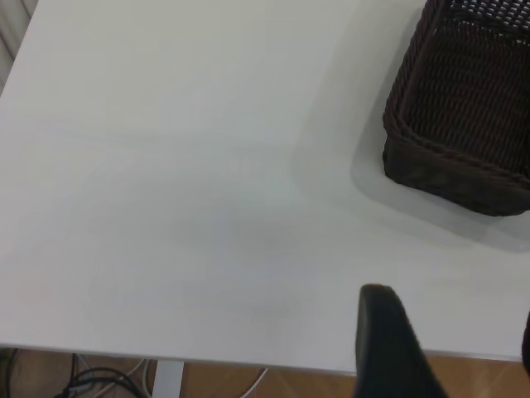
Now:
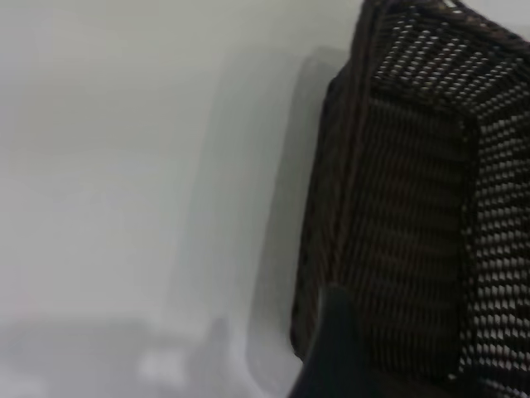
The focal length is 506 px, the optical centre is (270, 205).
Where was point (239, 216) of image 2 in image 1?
[355, 93]
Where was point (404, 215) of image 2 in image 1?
[482, 101]
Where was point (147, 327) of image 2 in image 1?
[287, 146]
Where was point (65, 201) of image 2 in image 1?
[245, 72]
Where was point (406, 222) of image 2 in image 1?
[483, 106]
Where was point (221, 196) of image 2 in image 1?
[343, 81]
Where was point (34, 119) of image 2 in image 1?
[233, 30]
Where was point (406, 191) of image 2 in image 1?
[485, 87]
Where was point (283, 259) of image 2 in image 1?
[384, 122]
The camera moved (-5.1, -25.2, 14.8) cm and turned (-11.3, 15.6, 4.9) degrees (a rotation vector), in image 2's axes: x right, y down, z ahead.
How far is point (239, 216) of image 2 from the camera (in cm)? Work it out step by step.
In image 1: (355, 93)
Lens distortion: small
Without the rotation = (355, 93) rotated by (11.3, -15.6, -4.9) degrees = (202, -19)
Shift in y = -19 - 216 = -235 px
Pixels from centre = -19 - 205 = -224 px
Depth = (focal length · move down - pixels from centre · move ahead) / shift = (506 · (-25.2) - (-224) · 14.8) / (-235) = (-12751.2 - (-3315.2)) / (-235) = -9436 / (-235) = 40.2 cm
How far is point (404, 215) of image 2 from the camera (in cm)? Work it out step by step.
In image 1: (482, 101)
Lens distortion: small
Without the rotation = (482, 101) rotated by (11.3, -15.6, -4.9) degrees = (328, -10)
Shift in y = -10 - 215 = -225 px
Pixels from centre = -10 - 205 = -215 px
Depth = (focal length · move down - pixels from centre · move ahead) / shift = (506 · (-25.2) - (-215) · 14.8) / (-225) = (-12751.2 - (-3182)) / (-225) = -9569.2 / (-225) = 42.5 cm
